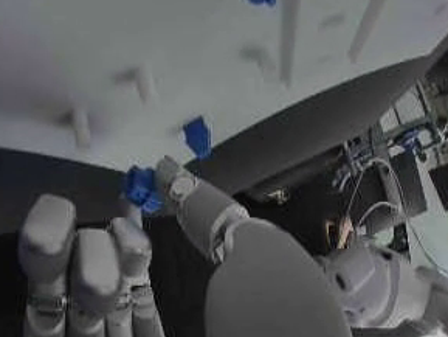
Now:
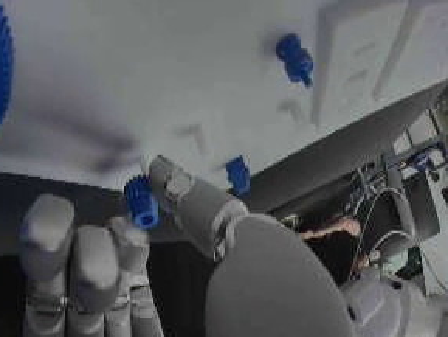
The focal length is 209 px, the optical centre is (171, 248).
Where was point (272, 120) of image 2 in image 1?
[234, 71]
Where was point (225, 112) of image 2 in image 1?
[172, 58]
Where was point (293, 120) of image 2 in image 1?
[261, 74]
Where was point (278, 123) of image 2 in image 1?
[242, 76]
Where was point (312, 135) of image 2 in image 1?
[286, 96]
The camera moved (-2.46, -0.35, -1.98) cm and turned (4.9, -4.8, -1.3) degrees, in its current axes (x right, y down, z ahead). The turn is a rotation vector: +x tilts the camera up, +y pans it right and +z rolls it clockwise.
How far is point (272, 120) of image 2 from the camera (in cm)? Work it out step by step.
Match in image 1: (234, 71)
Lens distortion: too large to triangulate
Estimated depth: about 14.4 cm
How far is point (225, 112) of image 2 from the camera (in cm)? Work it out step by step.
Match in image 1: (172, 58)
Lens distortion: too large to triangulate
Estimated depth: about 12.3 cm
